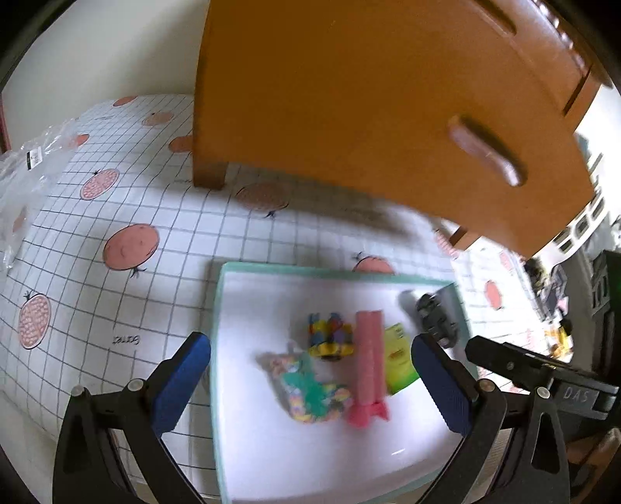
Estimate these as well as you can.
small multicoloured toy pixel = [330, 339]
